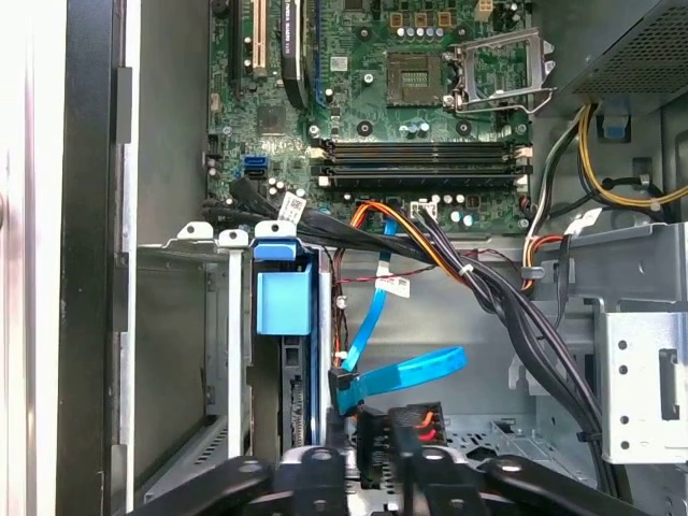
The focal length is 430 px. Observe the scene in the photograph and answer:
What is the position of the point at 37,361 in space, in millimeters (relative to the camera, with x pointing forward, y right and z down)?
(341, -246, 80)

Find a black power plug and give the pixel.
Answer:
(400, 423)

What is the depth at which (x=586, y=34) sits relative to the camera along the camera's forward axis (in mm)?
256

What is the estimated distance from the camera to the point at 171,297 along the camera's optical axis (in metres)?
0.267

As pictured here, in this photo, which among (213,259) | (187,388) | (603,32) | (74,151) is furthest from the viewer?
(213,259)

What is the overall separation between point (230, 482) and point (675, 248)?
0.636 ft

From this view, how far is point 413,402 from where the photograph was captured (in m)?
0.332

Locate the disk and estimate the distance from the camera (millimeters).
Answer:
[282,306], 179 millimeters

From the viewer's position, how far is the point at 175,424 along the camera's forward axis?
0.256m

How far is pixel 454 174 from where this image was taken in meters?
0.305

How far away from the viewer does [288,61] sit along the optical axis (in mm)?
257

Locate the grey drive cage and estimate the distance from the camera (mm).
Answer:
[231,356], 182 mm

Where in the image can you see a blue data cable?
(398, 371)

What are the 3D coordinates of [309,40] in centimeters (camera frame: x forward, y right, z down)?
(26.8, -2.1, -14.1)

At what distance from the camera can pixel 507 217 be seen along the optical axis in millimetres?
320

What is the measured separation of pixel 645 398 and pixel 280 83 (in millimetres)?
297

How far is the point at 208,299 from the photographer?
334 millimetres

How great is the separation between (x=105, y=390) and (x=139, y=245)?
59mm

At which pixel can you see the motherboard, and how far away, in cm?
[409, 97], 32.2 cm

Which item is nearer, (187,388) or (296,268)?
(296,268)

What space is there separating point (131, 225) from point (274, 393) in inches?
3.60

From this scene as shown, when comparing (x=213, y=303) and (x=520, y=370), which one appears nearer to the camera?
(x=520, y=370)
